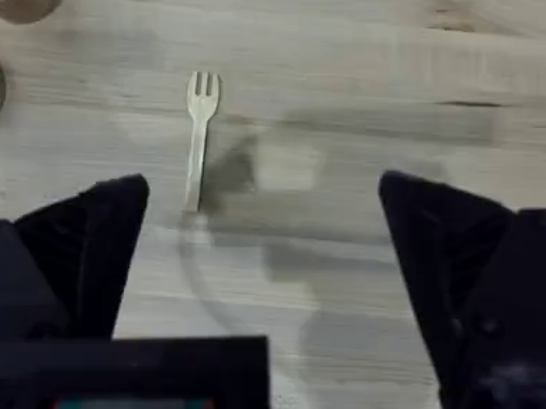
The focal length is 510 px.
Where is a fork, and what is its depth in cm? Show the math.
Location: (204, 80)
Opposite edges: (200, 193), (203, 72)
Apparent span = sqrt((203 - 200)^2 + (193 - 72)^2) = 121 px
Actual span: about 9.7 cm
Distance from the camera = focal length * actual span / apparent span = 510 * 9.7 / 121 = 40.9 cm
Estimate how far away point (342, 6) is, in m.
0.414
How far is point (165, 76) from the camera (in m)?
0.414
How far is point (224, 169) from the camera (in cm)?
41.4
